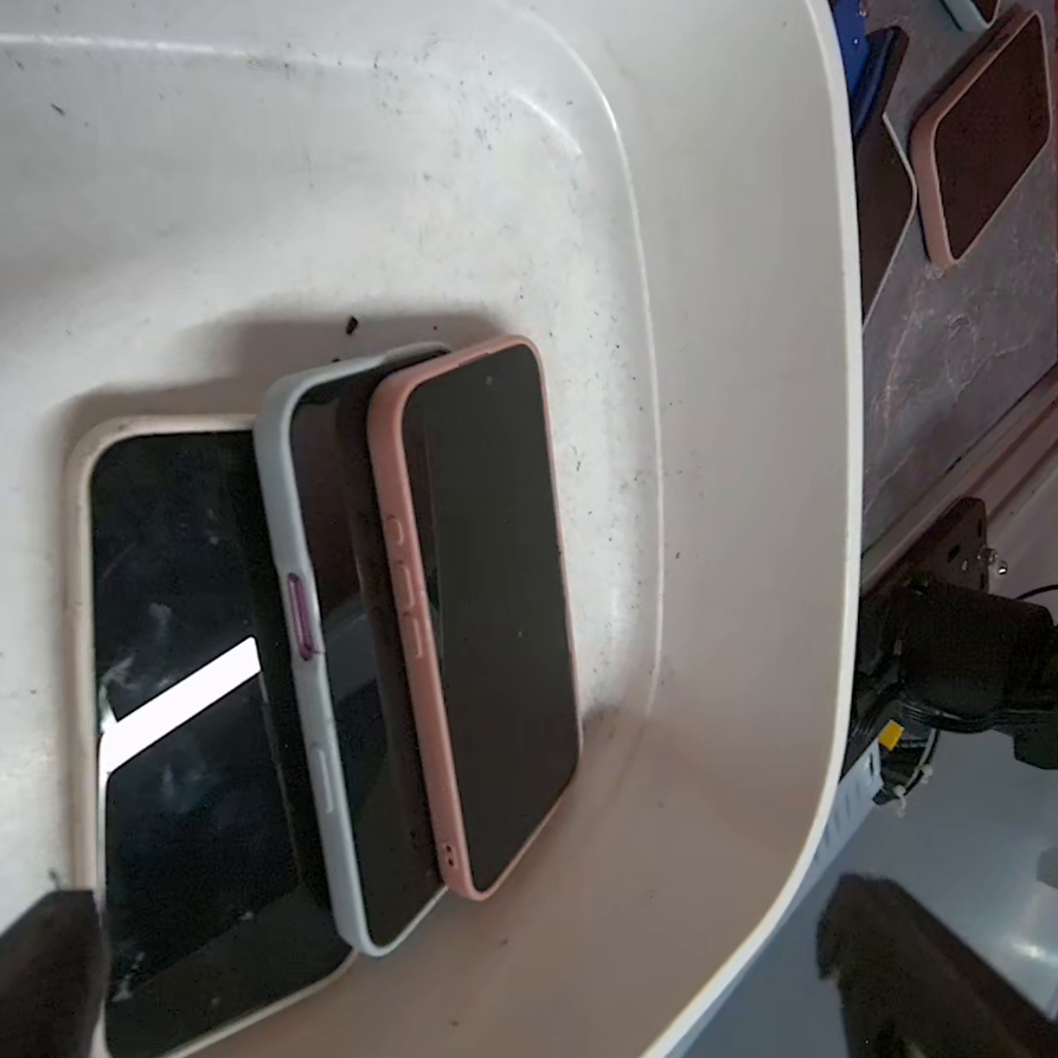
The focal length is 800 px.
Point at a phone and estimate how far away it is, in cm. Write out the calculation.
Position in the image: (457, 415)
Edges: (450, 354), (506, 875)
Apparent size = √((506 - 450)² + (875 - 354)²) = 524 px
Actual size ≈ 14.9 cm
Depth = focal length × actual size / apparent size = 800 × 14.9 / 524 = 22.7 cm
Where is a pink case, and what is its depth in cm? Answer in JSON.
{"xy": [386, 410], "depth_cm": 19.7}
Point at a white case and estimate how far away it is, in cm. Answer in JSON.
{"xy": [276, 469], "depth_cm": 18.2}
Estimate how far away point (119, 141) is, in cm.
17.9
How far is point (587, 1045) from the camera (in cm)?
21.4
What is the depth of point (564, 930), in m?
0.24
